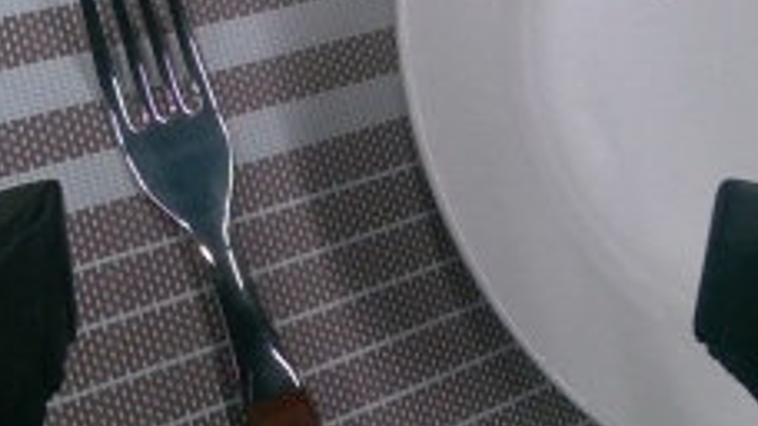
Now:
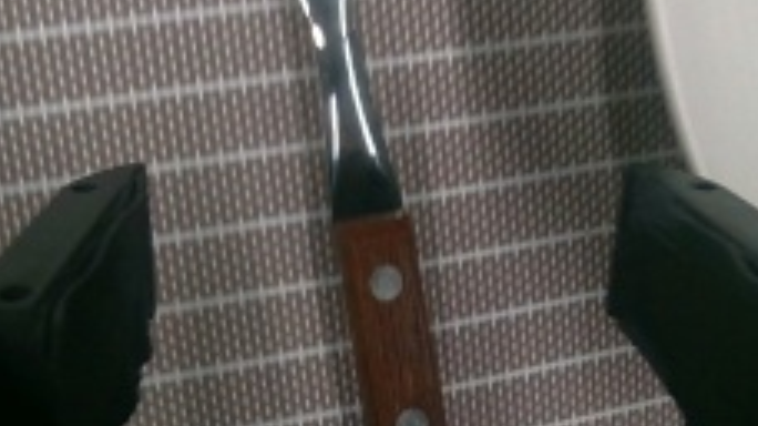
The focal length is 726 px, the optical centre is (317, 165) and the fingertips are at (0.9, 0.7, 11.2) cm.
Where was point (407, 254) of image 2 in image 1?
[309, 420]
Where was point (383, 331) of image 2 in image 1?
out of view
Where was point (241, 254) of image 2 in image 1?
out of view
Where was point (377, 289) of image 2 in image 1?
out of view
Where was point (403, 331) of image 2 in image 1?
out of view
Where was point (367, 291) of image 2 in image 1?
out of view
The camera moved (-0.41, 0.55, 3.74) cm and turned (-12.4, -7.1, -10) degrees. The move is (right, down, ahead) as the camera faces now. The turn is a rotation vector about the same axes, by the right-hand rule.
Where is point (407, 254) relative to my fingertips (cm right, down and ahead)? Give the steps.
In image 1: (309, 420)
Lens distortion: small
Without the rotation = (309, 420) rotated by (12.4, 7.1, 10) degrees = (368, 257)
Parallax in x = 368 − 407 = -39 px
Pixels from centre = 368 − 317 = 51 px
Depth = (focal length × move right − pixels from centre × move ahead) / parallax = (726 × (-0.41) − 51 × 3.74) / (-39) = (-297.66 − 190.74) / (-39) = -488.4 / (-39) = 12.5 cm
Right of the camera = (x − centre x) × depth / focal length = (407 − 317) × 12.5 / 726 = 1.5 cm
Down from the camera = (y − centre y) × depth / focal length = (254 − 165) × 12.5 / 726 = 1.5 cm
From the fingertips = (right, down, depth) − fingertips = (1.5, 1.5, 12.5) − (0.9, 0.7, 11.2) = (0.6, 0.8, 1.3) cm
Is that point where the fingertips would close? maybe
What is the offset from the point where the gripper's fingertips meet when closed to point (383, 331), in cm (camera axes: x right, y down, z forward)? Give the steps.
In image 1: out of view, so can't triangulate
Depth ≈ 12.9 cm
Right of the camera = (x − centre x) × depth / focal length = (383 − 317) × 12.9 / 726 = 1.2 cm
Down from the camera = (y − centre y) × depth / focal length = (331 − 165) × 12.9 / 726 = 2.9 cm
From the fingertips = (right, down, depth) − fingertips = (1.2, 2.9, 12.9) − (0.9, 0.7, 11.2) = (0.3, 2.2, 1.7) cm
Is that point where the fingertips would close? no
